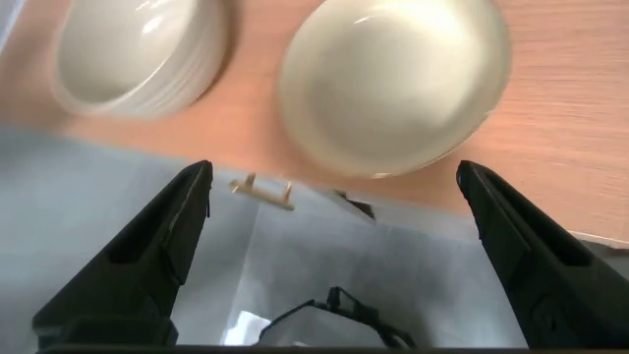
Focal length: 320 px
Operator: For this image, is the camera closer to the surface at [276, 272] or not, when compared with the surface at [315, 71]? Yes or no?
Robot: No
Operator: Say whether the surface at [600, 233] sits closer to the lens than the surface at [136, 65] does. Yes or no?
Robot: Yes
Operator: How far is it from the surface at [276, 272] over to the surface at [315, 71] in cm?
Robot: The distance from the surface at [276, 272] to the surface at [315, 71] is 100.1 cm.
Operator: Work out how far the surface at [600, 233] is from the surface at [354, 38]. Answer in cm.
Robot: distance from the surface at [600, 233] to the surface at [354, 38] is roughly 20.5 cm
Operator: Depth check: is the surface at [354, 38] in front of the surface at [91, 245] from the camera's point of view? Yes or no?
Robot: Yes
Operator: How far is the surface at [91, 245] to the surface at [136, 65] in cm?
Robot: The distance separating the surface at [91, 245] and the surface at [136, 65] is roughly 45.0 cm.
